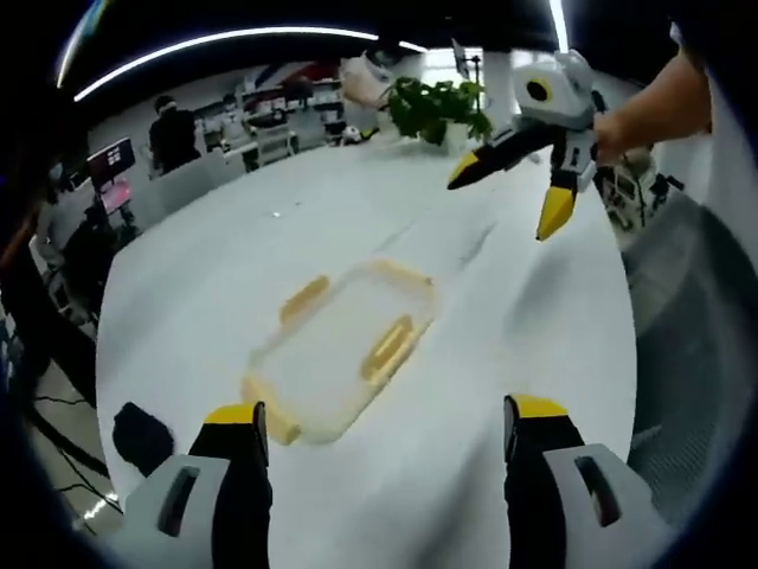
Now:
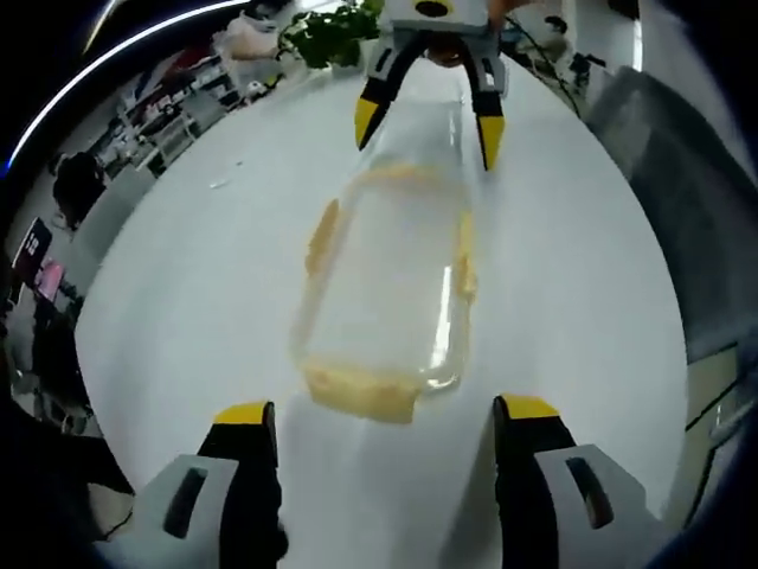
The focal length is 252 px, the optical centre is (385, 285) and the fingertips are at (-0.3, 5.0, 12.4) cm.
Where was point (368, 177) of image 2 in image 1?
[371, 266]
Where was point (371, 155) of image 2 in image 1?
[385, 248]
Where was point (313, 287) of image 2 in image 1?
[280, 333]
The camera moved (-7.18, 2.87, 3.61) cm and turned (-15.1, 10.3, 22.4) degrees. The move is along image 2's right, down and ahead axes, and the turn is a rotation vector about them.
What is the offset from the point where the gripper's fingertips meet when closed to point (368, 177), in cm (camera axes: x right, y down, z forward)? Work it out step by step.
In image 1: (371, 266)
Lens distortion: small
Without the rotation = (371, 266) rotated by (15.1, -10.3, -22.4) degrees = (303, 213)
Shift in x = 303 - 368 = -65 px
Pixels from centre = 303 - 385 = -82 px
Depth = (focal length * move right - pixels from centre * move ahead) / shift = (252 * (-7.18) - (-82) * 3.61) / (-65) = (-1809.36 - (-296.02)) / (-65) = -1513.34 / (-65) = 23.3 cm
Right of the camera: about -1.6 cm
Down from the camera: about -10.7 cm
From the fingertips = (right, down, depth) - fingertips = (-1.6, -10.7, 23.3) - (-0.3, 5.0, 12.4) = (-1.3, -15.7, 10.9) cm
Between the fingers? no
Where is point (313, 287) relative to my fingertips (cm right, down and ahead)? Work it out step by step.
In image 1: (280, 333)
Lens distortion: small
Without the rotation = (280, 333) rotated by (15.1, -10.3, -22.4) degrees = (244, 316)
Shift in x = 244 - 313 = -69 px
Pixels from centre = 244 - 385 = -141 px
Depth = (focal length * move right - pixels from centre * move ahead) / shift = (252 * (-7.18) - (-141) * 3.61) / (-69) = (-1809.36 - (-509.01)) / (-69) = -1300.35 / (-69) = 18.8 cm
Right of the camera = (x - centre x) * depth / focal length = (313 - 385) * 18.8 / 252 = -5.4 cm
Down from the camera = (y - centre y) * depth / focal length = (287 - 285) * 18.8 / 252 = 0.1 cm
From the fingertips = (right, down, depth) - fingertips = (-5.4, 0.1, 18.8) - (-0.3, 5.0, 12.4) = (-5.1, -4.9, 6.4) cm
Between the fingers? no
